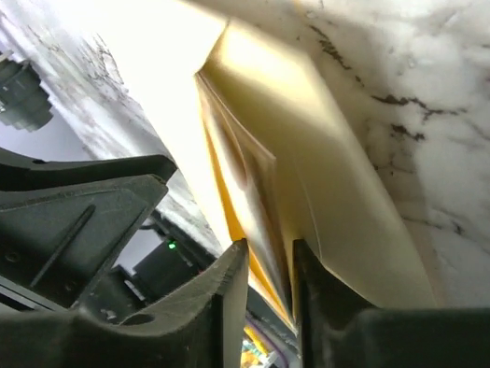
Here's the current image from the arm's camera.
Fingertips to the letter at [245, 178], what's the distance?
Around 4.4 centimeters
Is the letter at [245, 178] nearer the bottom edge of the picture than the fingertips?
No
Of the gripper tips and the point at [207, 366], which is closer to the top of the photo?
The gripper tips
